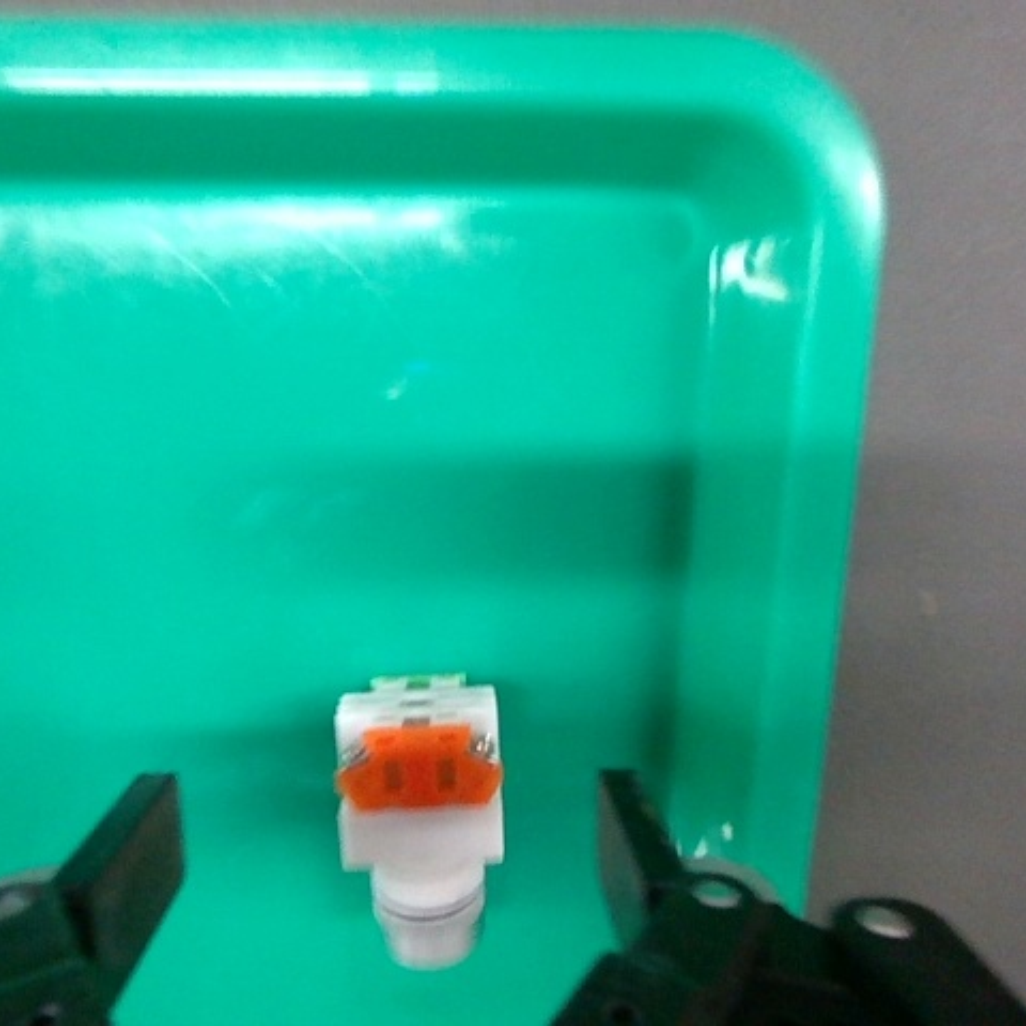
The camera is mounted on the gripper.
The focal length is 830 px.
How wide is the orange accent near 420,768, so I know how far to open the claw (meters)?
0.018m
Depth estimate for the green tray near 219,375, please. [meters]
0.190m
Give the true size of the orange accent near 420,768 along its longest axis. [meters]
0.032m
